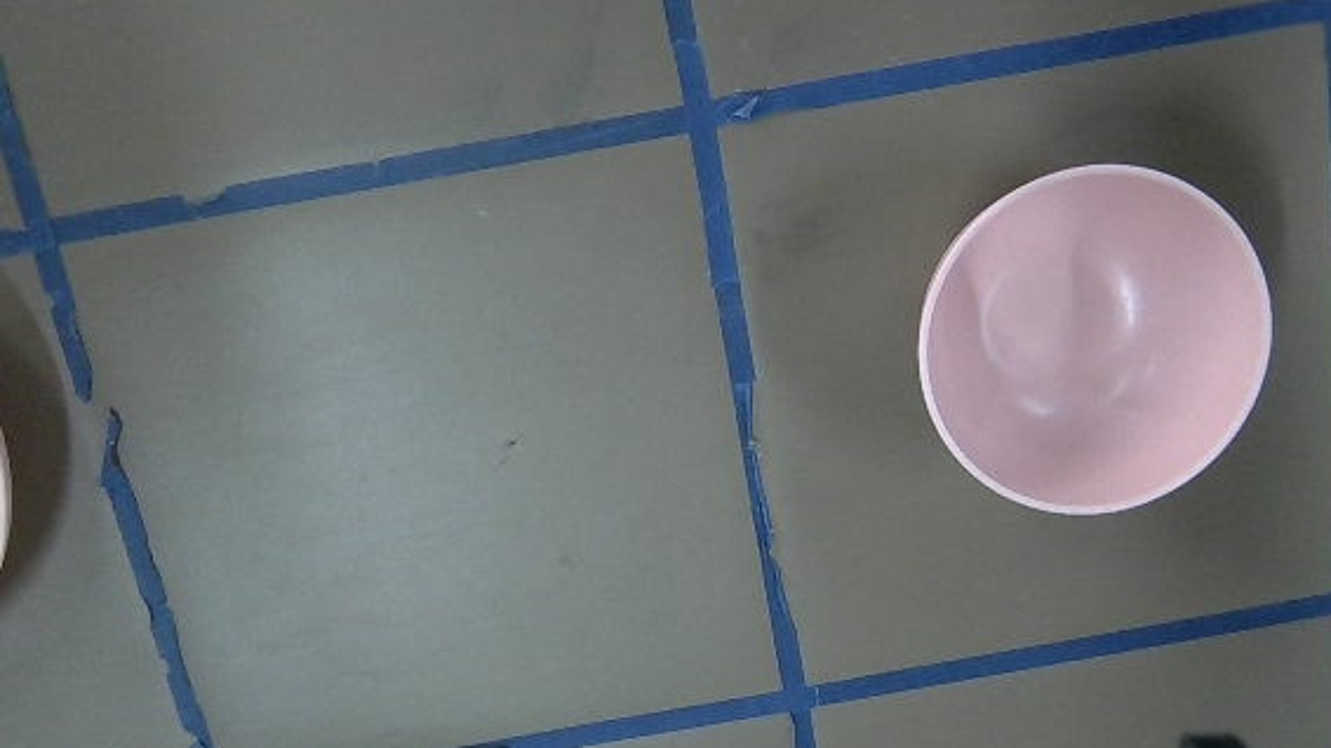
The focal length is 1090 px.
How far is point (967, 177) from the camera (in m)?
0.40
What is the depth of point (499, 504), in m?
0.42
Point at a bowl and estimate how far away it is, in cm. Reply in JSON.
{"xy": [1094, 321], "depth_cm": 41.3}
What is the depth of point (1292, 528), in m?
0.44
